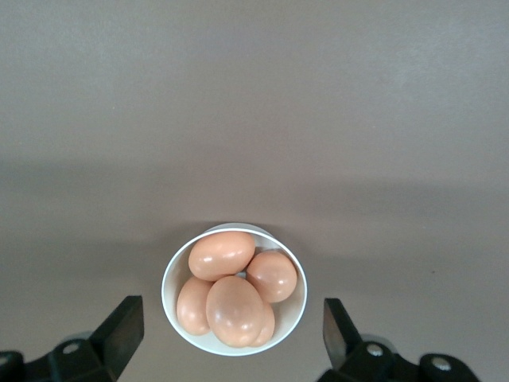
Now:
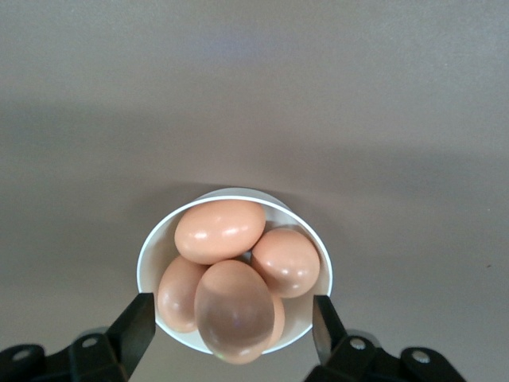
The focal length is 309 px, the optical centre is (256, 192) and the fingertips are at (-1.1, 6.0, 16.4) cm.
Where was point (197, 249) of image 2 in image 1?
[205, 270]
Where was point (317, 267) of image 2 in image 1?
[295, 278]
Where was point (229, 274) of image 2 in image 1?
[230, 286]
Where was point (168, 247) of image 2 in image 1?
[184, 270]
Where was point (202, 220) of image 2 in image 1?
[208, 247]
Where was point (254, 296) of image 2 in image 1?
[249, 300]
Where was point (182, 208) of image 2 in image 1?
[193, 240]
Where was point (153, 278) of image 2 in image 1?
[173, 294]
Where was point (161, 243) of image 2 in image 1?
[179, 267]
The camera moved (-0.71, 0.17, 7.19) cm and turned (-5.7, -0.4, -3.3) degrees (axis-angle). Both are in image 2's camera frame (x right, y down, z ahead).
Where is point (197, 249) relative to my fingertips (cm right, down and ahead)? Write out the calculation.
Match in image 1: (205, 270)
Lens distortion: small, but there's too little parallax to triangulate reliably
Depth by eye ≈ 18.3 cm
Right of the camera = (x − centre x) × depth ÷ focal length = (197 − 256) × 18.3 ÷ 309 = -3.5 cm
Down from the camera = (y − centre y) × depth ÷ focal length = (249 − 192) × 18.3 ÷ 309 = 3.4 cm
From the fingertips = (right, down, depth) − fingertips = (-3.5, 3.4, 18.3) − (-1.1, 6.0, 16.4) = (-2.4, -2.6, 1.9) cm
Between the fingers? no
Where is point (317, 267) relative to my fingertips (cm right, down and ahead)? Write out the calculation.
Match in image 1: (295, 278)
Lens distortion: small
Corrected for the turn = (295, 278) rotated by (5.7, 0.4, 3.3) degrees = (292, 248)
Parallax in x = 292 − 317 = -25 px
Pixels from centre = 292 − 256 = 36 px
Depth = (focal length × move right − pixels from centre × move ahead) ÷ parallax = (309 × (-0.71) − 36 × 7.19) ÷ (-25) = (-219.39 − 258.84) ÷ (-25) = -478.23 ÷ (-25) = 19.1 cm
Right of the camera = (x − centre x) × depth ÷ focal length = (317 − 256) × 19.1 ÷ 309 = 3.8 cm
Down from the camera = (y − centre y) × depth ÷ focal length = (267 − 192) × 19.1 ÷ 309 = 4.6 cm
From the fingertips = (right, down, depth) − fingertips = (3.8, 4.6, 19.1) − (-1.1, 6.0, 16.4) = (4.9, -1.4, 2.7) cm
Between the fingers? no
